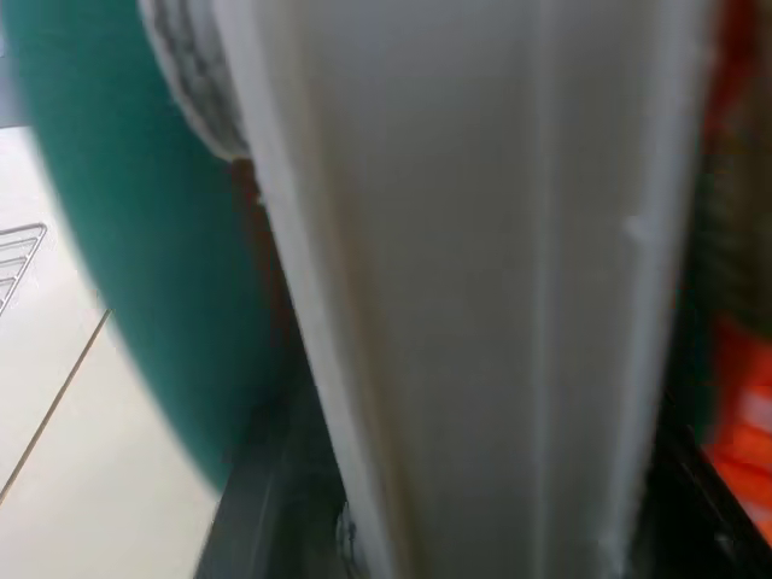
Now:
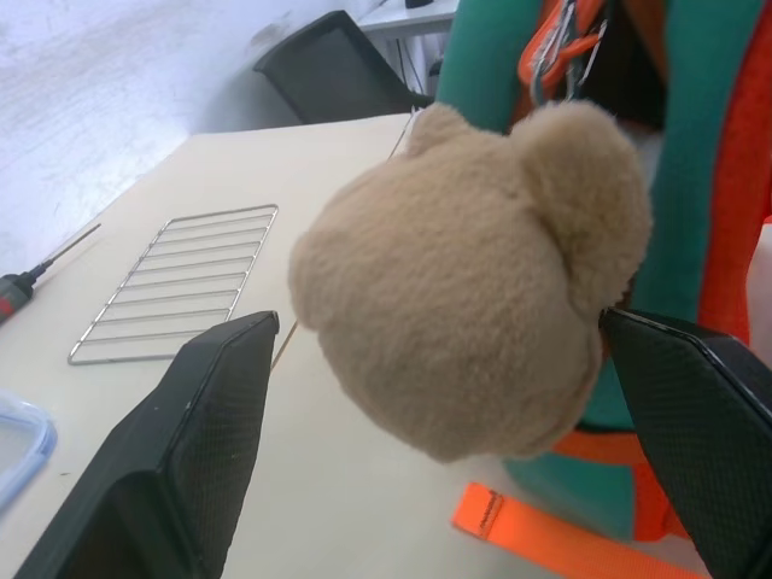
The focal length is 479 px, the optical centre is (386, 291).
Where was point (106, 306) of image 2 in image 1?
out of view
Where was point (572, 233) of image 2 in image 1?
moved
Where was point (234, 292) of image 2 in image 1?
out of view
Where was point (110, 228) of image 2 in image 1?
out of view
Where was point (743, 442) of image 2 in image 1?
on the gripper
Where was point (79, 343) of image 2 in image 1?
out of view
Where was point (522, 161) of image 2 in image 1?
out of view
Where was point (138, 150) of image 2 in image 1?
out of view
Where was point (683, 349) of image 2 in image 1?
on the gripper
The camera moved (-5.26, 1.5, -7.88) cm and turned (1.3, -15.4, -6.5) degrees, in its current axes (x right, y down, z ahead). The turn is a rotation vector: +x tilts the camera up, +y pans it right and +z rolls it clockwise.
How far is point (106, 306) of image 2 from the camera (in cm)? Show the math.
Match in image 1: out of view, so can't triangulate
Estimated depth ≈ 50.7 cm
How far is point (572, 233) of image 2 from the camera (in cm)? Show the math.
Match in image 1: it moved, so can't triangulate
Estimated depth ≈ 8.9 cm
